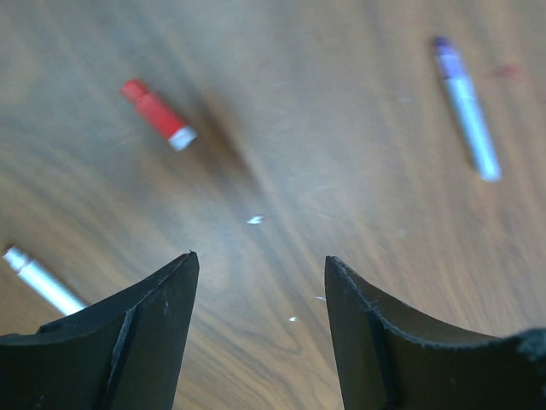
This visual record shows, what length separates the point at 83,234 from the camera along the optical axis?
19.7 centimetres

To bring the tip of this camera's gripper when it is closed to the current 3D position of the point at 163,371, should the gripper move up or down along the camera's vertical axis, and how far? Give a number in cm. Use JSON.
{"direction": "down", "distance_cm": 2.7}

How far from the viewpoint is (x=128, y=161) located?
0.618ft

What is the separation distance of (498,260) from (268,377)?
214mm

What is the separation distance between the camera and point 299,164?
210mm

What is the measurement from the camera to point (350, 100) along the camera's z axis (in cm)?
20.3

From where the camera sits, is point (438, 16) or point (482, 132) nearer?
point (438, 16)

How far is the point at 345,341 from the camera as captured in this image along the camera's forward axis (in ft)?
0.34

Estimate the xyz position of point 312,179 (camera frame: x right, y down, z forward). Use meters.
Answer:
(0.022, -0.018, 0.216)

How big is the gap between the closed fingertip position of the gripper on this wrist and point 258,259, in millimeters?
80

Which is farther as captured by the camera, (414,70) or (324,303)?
(324,303)

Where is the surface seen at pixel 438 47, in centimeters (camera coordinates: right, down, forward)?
(9.8, -9.8, 20.2)

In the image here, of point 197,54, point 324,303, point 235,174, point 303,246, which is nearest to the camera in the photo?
point 197,54

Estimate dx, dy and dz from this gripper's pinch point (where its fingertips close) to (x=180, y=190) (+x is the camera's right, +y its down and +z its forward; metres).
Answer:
(-0.051, -0.035, 0.052)

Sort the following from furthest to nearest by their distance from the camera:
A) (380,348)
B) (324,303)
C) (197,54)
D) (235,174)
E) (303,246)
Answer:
(324,303)
(303,246)
(235,174)
(197,54)
(380,348)

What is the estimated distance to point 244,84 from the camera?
187mm

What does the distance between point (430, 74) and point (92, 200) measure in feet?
0.72

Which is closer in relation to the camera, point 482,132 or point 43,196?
point 43,196

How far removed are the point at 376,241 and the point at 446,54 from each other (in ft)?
0.42

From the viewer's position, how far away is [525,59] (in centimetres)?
21.7

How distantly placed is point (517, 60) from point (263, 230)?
0.20m

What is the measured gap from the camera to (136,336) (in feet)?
0.27

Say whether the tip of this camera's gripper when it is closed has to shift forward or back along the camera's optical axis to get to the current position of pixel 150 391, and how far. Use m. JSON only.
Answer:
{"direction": "back", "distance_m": 0.056}

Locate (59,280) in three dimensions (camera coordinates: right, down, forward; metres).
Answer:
(-0.136, 0.045, 0.204)

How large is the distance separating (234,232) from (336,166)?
0.08m

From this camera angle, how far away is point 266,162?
20.5cm

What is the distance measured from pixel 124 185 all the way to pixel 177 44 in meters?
0.08
